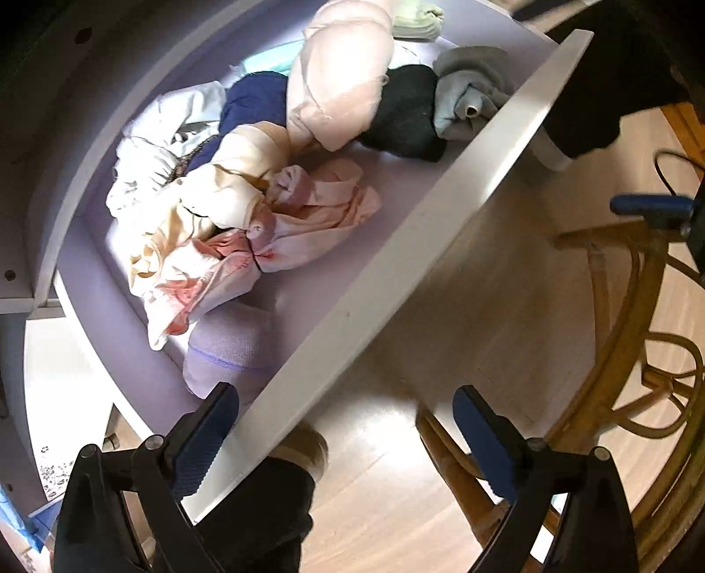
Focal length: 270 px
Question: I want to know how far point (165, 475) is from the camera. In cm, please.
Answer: around 5.4 cm

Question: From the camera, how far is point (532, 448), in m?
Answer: around 0.063 m

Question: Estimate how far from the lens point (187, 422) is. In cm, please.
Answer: around 7.8 cm

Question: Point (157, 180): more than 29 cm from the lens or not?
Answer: no

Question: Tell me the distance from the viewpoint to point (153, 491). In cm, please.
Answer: around 4.3 cm

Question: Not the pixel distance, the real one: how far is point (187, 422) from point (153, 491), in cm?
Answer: around 3.6 cm

